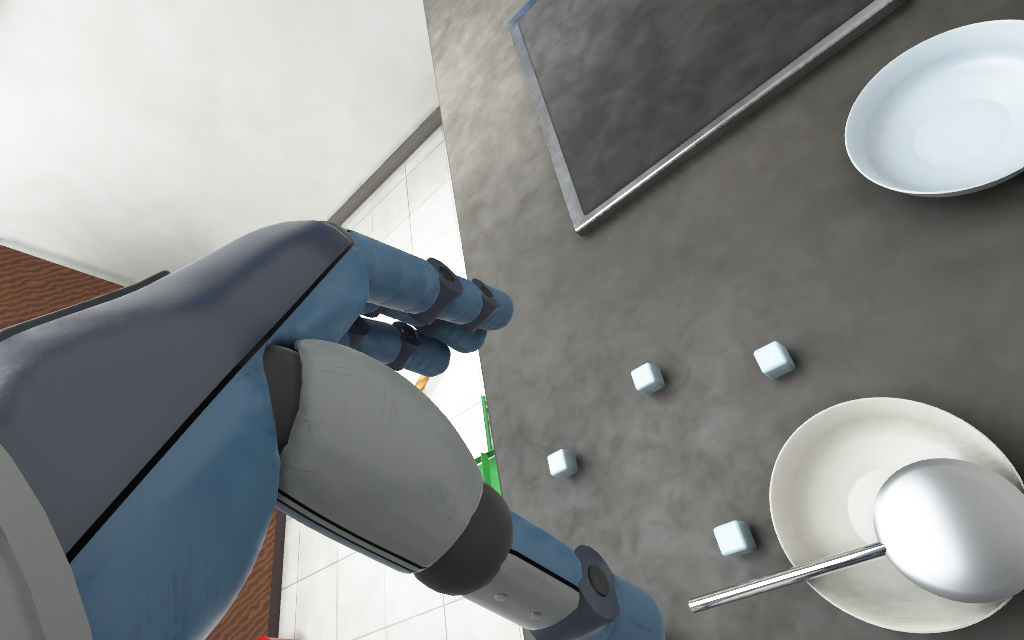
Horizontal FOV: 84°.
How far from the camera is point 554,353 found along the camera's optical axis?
82.8 centimetres

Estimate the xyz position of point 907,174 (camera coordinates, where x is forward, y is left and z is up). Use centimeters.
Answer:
(56.7, -39.7, 14.6)

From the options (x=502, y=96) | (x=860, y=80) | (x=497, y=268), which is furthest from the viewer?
(x=502, y=96)

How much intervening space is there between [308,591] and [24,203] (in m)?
2.647

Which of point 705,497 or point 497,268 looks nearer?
point 705,497

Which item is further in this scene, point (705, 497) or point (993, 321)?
point (705, 497)

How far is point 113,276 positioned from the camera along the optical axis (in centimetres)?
365.3

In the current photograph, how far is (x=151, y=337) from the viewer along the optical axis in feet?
0.213

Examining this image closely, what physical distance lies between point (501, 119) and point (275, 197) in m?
2.641

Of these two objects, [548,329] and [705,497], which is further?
[548,329]

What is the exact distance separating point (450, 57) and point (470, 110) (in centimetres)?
25.7

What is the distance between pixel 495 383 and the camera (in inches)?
35.09

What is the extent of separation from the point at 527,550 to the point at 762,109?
0.772 m

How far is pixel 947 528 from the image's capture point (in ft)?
1.354

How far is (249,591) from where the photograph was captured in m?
2.537

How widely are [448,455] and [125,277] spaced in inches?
172.86

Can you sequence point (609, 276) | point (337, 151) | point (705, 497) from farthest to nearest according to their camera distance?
point (337, 151)
point (609, 276)
point (705, 497)

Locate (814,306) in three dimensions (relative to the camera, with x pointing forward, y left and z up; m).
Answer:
(0.598, -0.320, 0.014)

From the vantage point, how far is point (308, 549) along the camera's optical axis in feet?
8.533

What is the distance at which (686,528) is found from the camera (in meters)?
0.609

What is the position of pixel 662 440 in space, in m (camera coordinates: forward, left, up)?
(0.664, -0.177, -0.142)

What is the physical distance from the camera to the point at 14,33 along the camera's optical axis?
244.7 centimetres

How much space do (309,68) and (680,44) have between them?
2.459m
